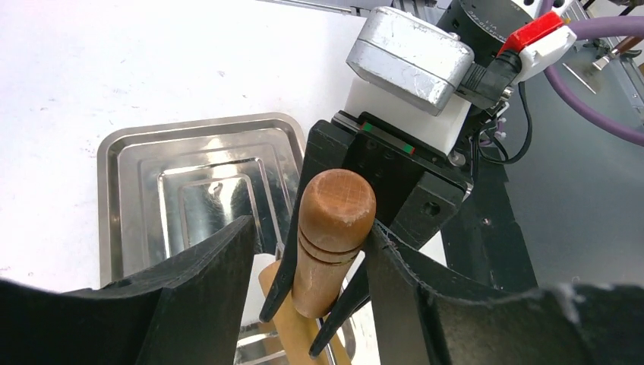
the point at [78, 122] z-depth: 16.7 inches
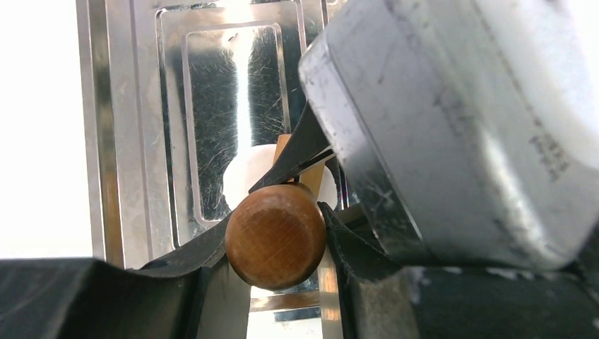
the point at [184, 171] z-depth: 10.5 inches
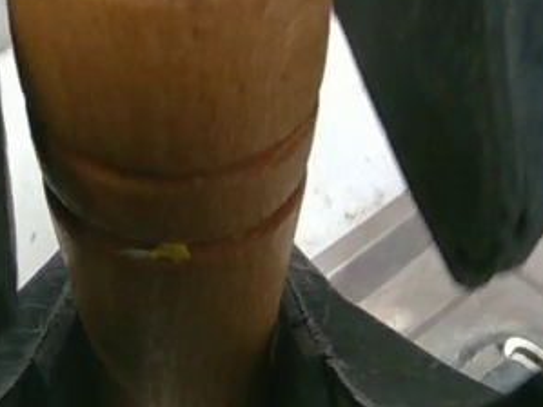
the point at [476, 387] z-depth: 3.2 inches
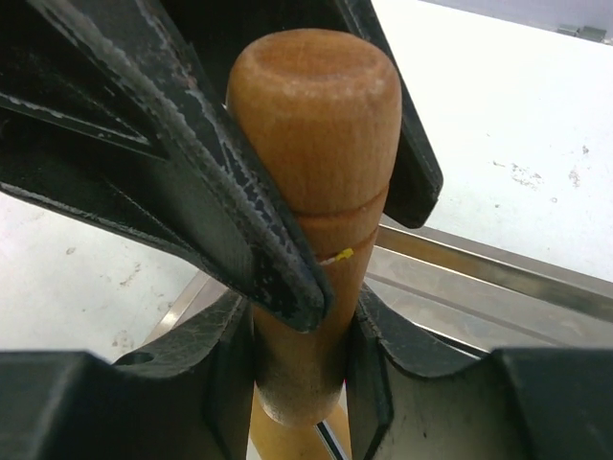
the point at [437, 286] z-depth: 9.9 inches
